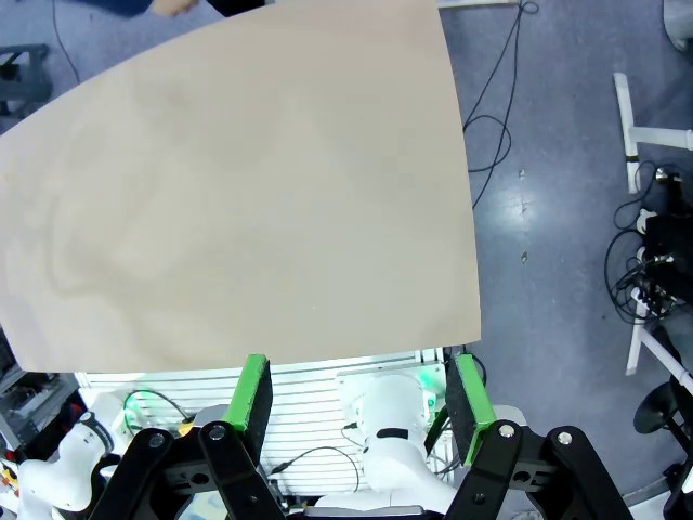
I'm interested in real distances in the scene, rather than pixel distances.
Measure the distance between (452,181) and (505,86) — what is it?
100.4 centimetres

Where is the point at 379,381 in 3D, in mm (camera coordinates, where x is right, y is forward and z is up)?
(68, 818, -242)

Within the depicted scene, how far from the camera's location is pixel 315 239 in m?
0.613

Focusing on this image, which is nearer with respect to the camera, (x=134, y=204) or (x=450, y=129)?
(x=450, y=129)

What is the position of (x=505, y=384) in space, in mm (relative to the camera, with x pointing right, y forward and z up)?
(729, 1669, -533)

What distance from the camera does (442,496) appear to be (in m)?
0.534

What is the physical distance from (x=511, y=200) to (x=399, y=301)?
3.308 ft

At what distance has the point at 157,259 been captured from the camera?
0.654 m

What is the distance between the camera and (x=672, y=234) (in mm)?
1096

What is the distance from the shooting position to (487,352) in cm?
162.7

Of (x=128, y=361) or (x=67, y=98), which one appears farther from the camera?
(x=128, y=361)

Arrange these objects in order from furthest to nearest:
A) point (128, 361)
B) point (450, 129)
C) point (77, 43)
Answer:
point (77, 43)
point (128, 361)
point (450, 129)

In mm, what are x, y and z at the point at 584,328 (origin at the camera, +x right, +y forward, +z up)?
(1072, 1546, -272)

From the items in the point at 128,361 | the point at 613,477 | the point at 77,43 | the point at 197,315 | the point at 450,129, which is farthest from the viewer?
the point at 613,477

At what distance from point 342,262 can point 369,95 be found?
0.260 metres

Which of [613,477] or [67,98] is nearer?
[67,98]

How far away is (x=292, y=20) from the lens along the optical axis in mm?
507

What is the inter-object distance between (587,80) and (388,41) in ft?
3.971

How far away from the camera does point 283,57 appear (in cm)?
52.8

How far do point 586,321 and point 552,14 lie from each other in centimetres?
131.5

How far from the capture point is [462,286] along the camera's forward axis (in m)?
0.611

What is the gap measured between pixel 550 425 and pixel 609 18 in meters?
1.931

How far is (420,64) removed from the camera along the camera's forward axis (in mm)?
512
